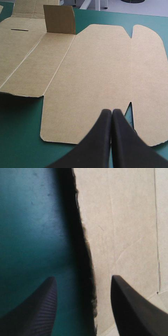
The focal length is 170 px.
Query: How far must the jaws travel forward to reach the level of the lid near (110, 70)? Answer in a sentence.
Result: The approach-axis offset between the TCP and the lid near (110, 70) is 29.9cm.
